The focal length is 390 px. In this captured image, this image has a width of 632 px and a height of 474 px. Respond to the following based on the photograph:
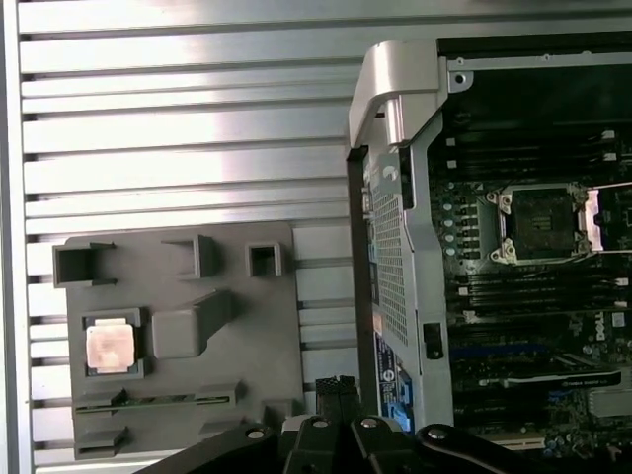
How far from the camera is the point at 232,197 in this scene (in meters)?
0.383

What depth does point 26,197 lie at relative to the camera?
14.99 inches

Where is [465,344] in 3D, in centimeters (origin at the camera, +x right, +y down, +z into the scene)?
(14.0, 9.5, 36.0)

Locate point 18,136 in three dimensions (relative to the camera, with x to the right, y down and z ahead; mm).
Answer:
(-291, -103, 381)

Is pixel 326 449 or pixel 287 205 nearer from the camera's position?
pixel 326 449

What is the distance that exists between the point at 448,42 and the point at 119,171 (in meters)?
0.315

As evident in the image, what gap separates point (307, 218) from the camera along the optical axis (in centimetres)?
38.4

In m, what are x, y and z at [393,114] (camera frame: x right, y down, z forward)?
(0.045, -0.073, 0.224)

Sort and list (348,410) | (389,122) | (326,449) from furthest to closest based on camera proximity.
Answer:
(389,122) > (348,410) > (326,449)

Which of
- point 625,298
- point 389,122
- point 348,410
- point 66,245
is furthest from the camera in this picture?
point 625,298

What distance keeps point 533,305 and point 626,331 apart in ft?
0.308

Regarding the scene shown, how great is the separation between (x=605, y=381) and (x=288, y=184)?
0.309 meters

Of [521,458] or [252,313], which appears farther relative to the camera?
[252,313]

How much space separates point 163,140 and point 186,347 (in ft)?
0.761

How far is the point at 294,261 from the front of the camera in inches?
15.03

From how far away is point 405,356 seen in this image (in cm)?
24.5

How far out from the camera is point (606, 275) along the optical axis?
0.364 meters

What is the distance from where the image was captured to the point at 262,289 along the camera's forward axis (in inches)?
14.76

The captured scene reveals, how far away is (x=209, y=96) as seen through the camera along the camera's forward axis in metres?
0.386

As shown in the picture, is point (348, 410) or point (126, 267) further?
point (126, 267)

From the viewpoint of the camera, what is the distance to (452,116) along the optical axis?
32.6 cm

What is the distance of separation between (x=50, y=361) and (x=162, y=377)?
112 millimetres

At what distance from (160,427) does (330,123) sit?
334 millimetres
